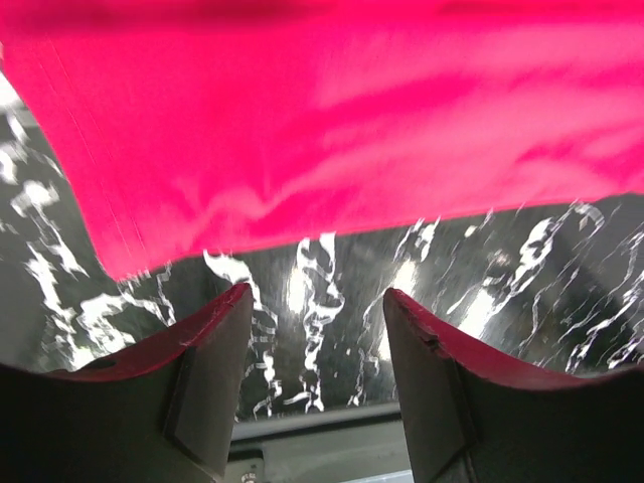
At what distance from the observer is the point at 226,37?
5.98 inches

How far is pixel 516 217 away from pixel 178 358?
24.7 cm

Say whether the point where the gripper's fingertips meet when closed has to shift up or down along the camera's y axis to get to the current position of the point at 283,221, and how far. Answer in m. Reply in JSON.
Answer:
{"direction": "up", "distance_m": 0.032}

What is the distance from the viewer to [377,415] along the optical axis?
1.281ft

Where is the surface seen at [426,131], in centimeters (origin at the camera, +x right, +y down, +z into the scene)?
(5.2, -5.7, 19.7)

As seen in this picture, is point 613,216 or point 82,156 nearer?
point 82,156

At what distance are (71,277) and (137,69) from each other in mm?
131

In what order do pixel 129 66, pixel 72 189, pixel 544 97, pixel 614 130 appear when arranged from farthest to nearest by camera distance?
pixel 614 130 > pixel 544 97 > pixel 72 189 > pixel 129 66

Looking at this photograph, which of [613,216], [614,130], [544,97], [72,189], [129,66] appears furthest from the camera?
[613,216]

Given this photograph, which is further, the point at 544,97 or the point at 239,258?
the point at 239,258

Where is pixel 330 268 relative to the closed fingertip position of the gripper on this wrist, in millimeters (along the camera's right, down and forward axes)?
(6, -4, 106)

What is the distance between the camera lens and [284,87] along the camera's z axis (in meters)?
0.16

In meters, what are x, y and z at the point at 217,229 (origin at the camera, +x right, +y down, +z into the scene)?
(-0.055, -0.008, 0.206)

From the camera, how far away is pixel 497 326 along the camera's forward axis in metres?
0.34

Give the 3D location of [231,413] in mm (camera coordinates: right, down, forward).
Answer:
(-28, 51, 120)

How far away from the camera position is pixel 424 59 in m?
0.17

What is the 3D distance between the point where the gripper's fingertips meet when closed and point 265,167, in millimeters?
75

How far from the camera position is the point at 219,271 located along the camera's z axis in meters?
0.24

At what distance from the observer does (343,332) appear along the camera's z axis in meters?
0.30

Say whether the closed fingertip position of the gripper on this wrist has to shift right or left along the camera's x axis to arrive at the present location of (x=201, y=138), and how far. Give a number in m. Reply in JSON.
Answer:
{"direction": "left", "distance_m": 0.052}

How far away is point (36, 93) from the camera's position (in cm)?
14.6

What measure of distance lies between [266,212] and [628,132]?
0.21 m

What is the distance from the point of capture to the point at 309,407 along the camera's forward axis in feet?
1.16

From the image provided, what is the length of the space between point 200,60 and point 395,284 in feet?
0.62

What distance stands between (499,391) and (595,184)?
0.786 ft

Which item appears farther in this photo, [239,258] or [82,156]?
[239,258]

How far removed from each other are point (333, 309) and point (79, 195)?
17.1cm
